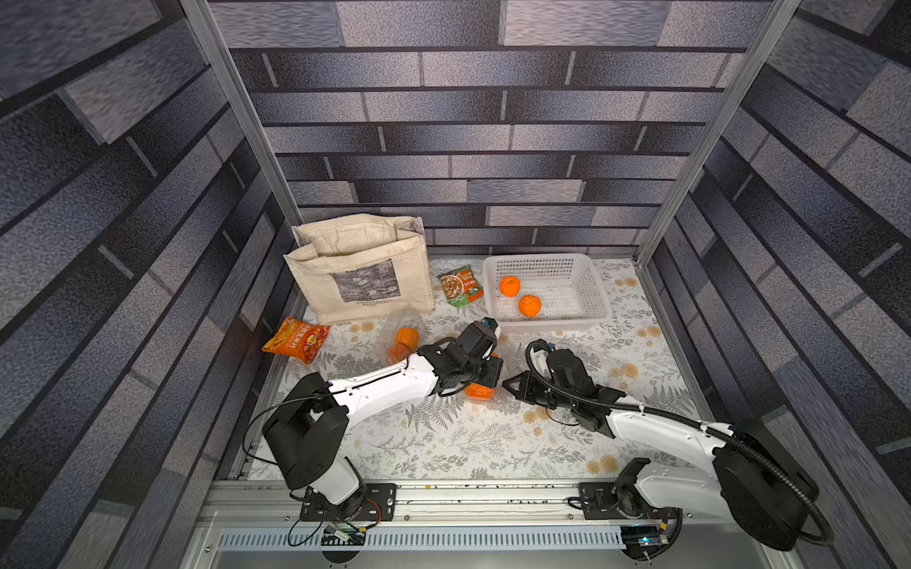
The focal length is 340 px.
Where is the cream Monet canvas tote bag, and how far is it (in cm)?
(361, 266), 87.5 cm
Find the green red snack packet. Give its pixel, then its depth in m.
(460, 288), 1.139 m
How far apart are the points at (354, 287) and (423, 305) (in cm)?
22.5
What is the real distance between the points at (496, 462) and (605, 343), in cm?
47.5
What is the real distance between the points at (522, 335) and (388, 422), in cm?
45.0
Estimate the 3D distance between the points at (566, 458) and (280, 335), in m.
0.829
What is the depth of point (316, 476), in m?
0.465
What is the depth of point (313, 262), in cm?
85.1
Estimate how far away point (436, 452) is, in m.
0.833
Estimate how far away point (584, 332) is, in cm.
104.5
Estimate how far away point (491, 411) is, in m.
0.889
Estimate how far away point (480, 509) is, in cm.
74.9
